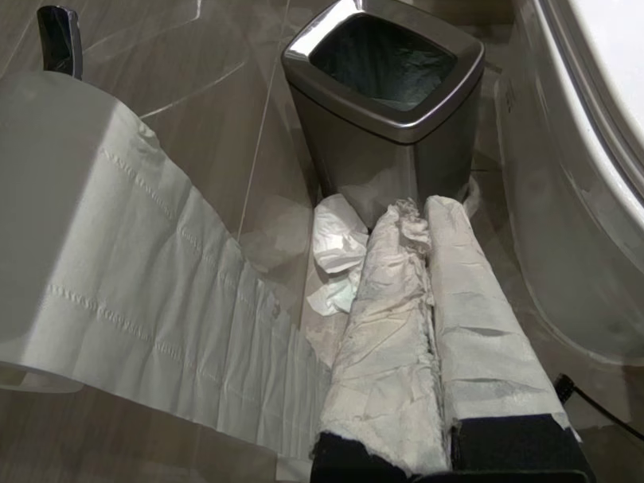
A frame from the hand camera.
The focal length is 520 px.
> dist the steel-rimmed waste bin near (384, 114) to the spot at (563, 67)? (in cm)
21.1
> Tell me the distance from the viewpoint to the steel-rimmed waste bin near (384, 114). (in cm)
58.4
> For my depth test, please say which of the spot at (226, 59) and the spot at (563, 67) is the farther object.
spot at (226, 59)
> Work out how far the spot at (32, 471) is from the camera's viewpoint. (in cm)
29.1
